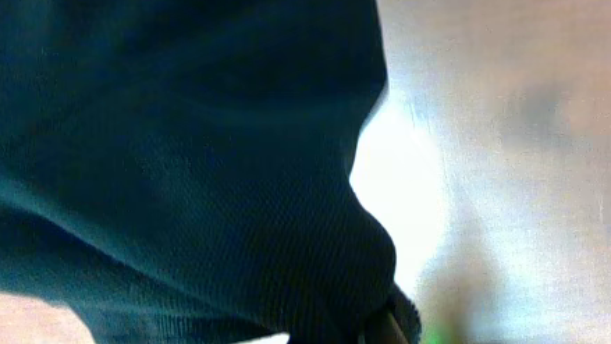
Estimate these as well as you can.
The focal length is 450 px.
Estimate how far from the lens the spot at [401, 251] is. In millimetres, please. No need to be exact. Return JSON.
Answer:
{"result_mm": 266}
please estimate depth for the spot at [503, 138]
In millimetres, please. No need to be exact. Return JSON.
Answer:
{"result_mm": 228}
Estimate the distance that separates the spot at [572, 7] and the spot at [503, 138]. In millimetres, please. No need to be exact. Return JSON.
Answer:
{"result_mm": 70}
Tell me how far into the scene the spot at [542, 43] sits, measured from the camera. In millimetres, please. No need to be exact. Return JSON.
Answer:
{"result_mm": 205}
